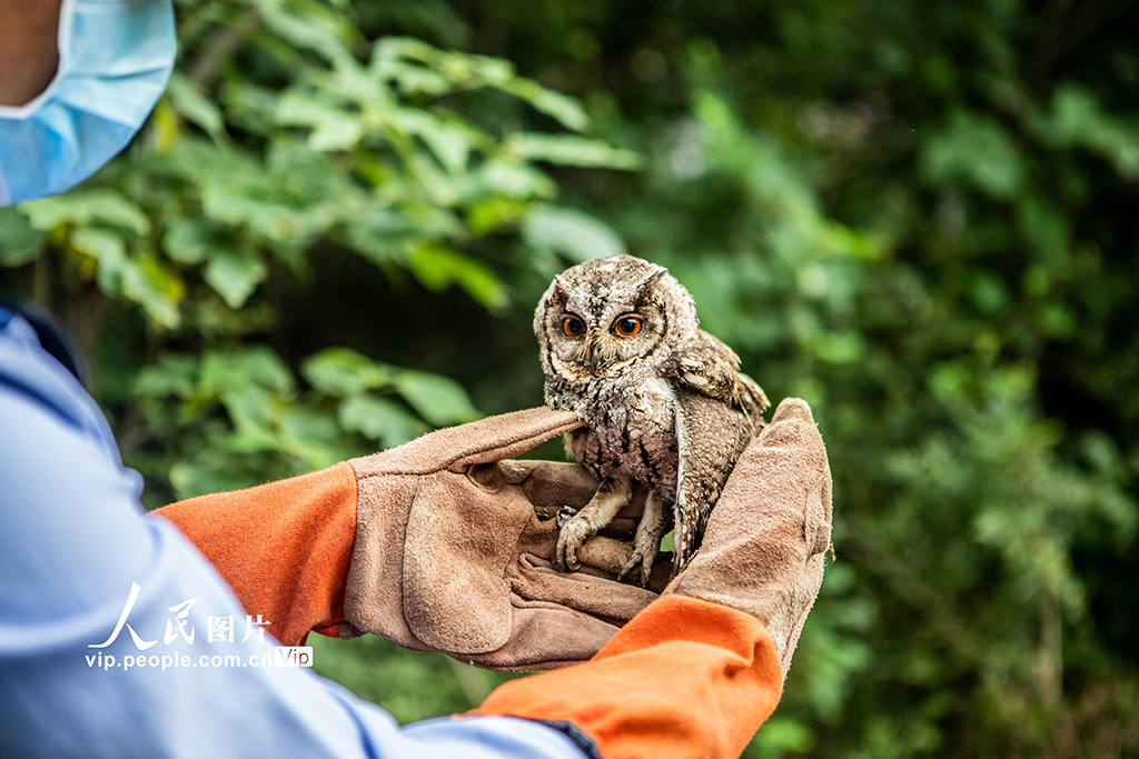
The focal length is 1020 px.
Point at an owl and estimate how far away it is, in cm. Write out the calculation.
Position in the image: (642, 401)
Opposite edges: (610, 258), (677, 570)
Span in the image = sqrt((677 - 610)**2 + (570 - 258)**2) = 319 px
Real span ~ 18.2 cm
Distance = focal length * real span / span in the image = 1020 * 18.2 / 319 = 58.2 cm
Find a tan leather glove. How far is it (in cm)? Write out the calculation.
Position in the image: (424, 549)
Opposite edges: (155, 512), (665, 562)
Span in the image = sqrt((665 - 155)**2 + (562 - 512)**2) = 512 px
Real span ~ 26.2 cm
Distance = focal length * real span / span in the image = 1020 * 26.2 / 512 = 52.2 cm
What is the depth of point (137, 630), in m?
0.317
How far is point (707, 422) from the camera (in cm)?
56.4
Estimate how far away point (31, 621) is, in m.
0.310
